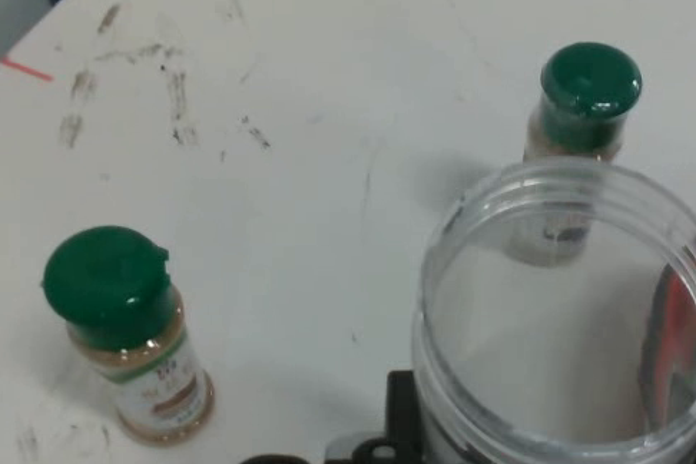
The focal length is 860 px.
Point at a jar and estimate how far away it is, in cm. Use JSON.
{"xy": [118, 301], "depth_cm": 27.0}
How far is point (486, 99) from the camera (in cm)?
45.5
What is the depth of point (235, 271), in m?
0.397
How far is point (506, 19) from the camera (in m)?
0.487
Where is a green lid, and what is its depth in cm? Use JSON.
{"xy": [105, 275], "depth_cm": 27.2}
